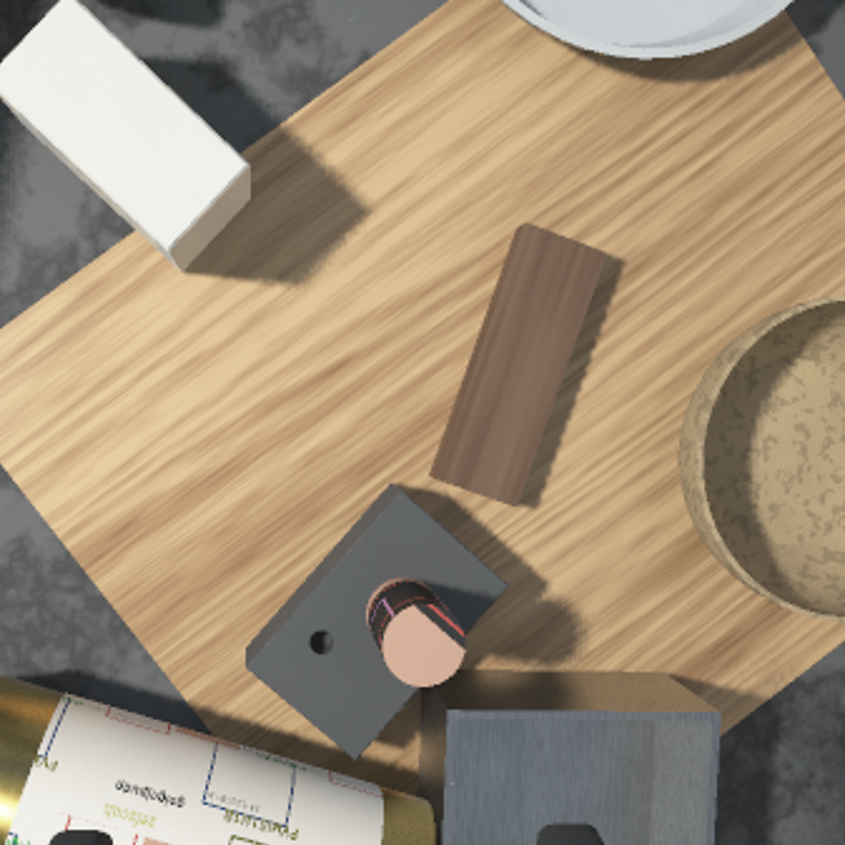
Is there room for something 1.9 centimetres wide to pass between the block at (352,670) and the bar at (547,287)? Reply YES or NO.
NO

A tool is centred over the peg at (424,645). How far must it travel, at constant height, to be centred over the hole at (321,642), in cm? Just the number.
2.4

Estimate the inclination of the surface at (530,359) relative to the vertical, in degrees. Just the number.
90

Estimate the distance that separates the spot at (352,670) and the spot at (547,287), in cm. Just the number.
12.5

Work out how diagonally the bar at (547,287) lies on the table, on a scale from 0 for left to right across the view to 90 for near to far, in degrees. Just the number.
70

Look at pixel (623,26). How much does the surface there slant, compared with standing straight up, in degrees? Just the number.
90

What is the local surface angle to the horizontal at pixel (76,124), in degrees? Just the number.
0

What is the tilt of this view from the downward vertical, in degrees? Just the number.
9

